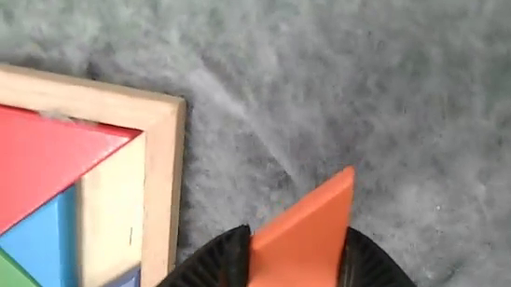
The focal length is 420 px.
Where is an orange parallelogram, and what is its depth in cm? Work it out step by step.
Pixel: (296, 249)
Edge pixels: (250, 265), (336, 281)
Apparent size = √((336 - 250)² + (281 - 265)²) = 87 px
Actual size ≈ 2.7 cm
Depth = focal length · actual size / apparent size = 420 · 2.7 / 87 = 13.0 cm
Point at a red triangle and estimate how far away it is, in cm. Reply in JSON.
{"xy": [47, 154], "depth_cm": 14.1}
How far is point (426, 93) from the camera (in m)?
0.139
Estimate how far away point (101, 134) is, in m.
0.139
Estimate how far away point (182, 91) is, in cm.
14.1
